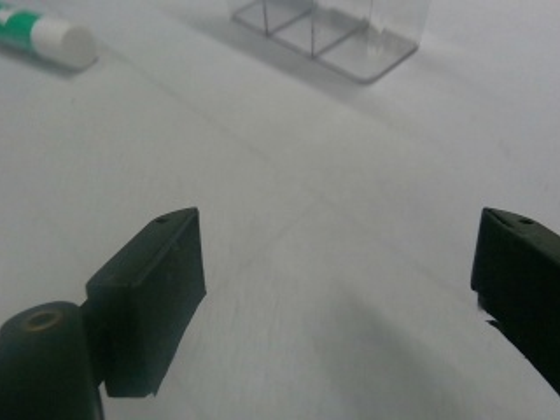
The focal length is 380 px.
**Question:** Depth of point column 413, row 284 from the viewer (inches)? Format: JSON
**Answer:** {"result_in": 5.8}

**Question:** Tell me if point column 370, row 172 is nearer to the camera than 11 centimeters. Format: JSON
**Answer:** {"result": false}

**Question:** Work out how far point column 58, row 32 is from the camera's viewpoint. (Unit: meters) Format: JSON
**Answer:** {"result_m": 0.232}

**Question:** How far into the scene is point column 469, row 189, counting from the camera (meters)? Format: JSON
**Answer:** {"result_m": 0.173}

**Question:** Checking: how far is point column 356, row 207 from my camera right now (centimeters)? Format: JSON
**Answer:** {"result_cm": 17.2}

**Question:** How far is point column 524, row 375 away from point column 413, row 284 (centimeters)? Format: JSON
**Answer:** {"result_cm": 4.7}

